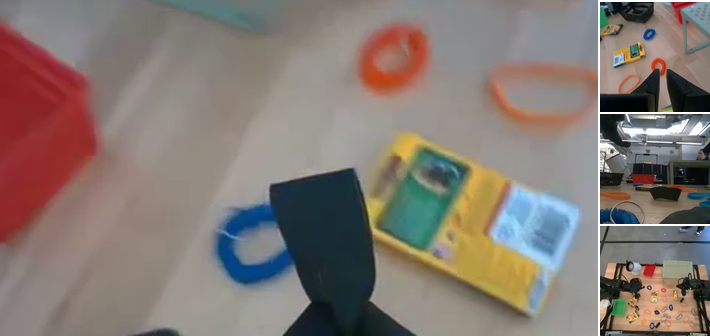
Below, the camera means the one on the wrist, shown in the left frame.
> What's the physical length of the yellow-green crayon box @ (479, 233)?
11.1 centimetres
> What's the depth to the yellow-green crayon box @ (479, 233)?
27.2 centimetres
